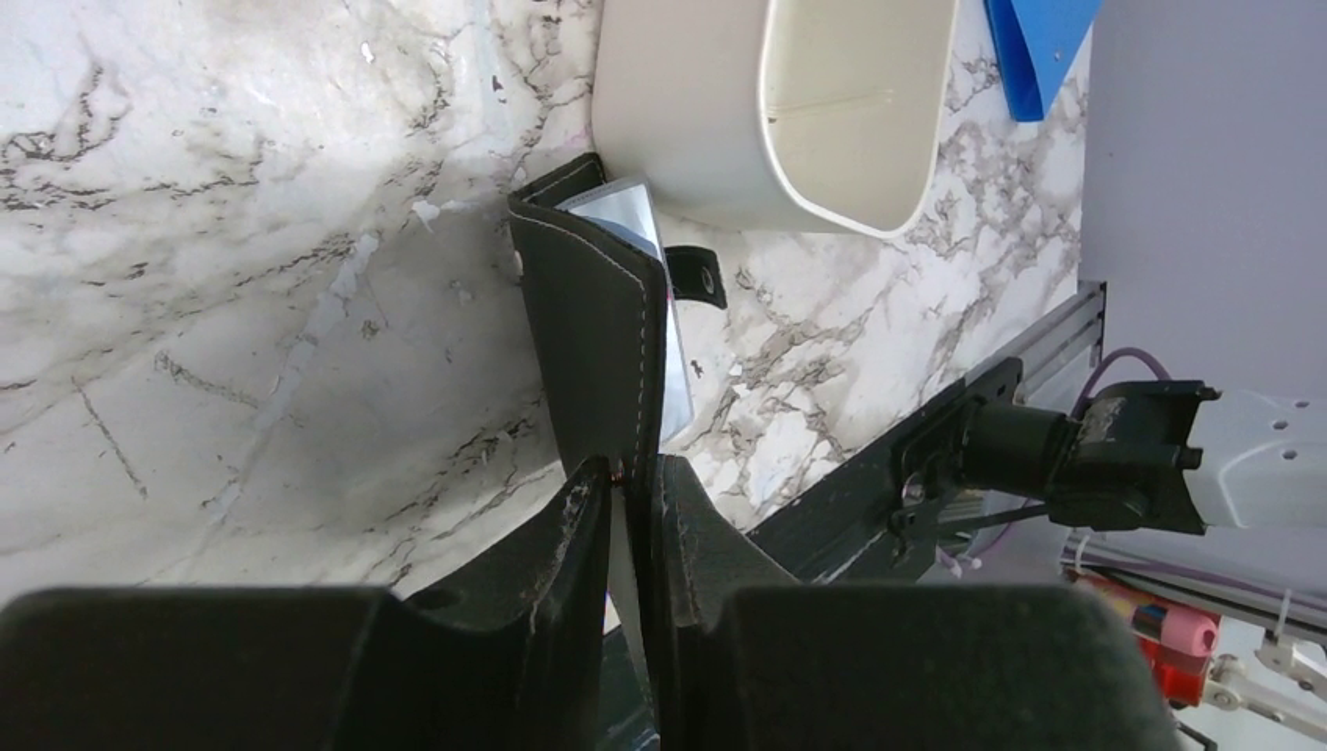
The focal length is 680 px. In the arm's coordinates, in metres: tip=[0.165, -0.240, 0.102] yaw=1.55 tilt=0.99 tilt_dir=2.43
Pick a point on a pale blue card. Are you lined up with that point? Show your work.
Pale blue card: pixel (632, 213)
Where the gripper would land if it went straight down: (444, 409)
Offset right in the picture ~ 0.050 m
Offset up in the picture ~ 0.061 m
Picture right, in the arm's axes = (cos(yaw), sin(yaw)) = (cos(1.55), sin(1.55)) = (0.021, 1.000)
Picture up, in the arm's axes = (-sin(yaw), cos(yaw)) = (-1.000, 0.021)
Move = offset right * picture right + offset up * picture up = 0.050 * (0.021, 1.000) + 0.061 * (-1.000, 0.021) = (-0.060, 0.051) m
Target = tip + move = (0.165, -0.240) + (-0.060, 0.051) = (0.105, -0.189) m
Distance to move = sqrt((-0.060)**2 + 0.051**2) = 0.079 m
Lined up (within 0.02 m)? 0.079 >= 0.02, so no
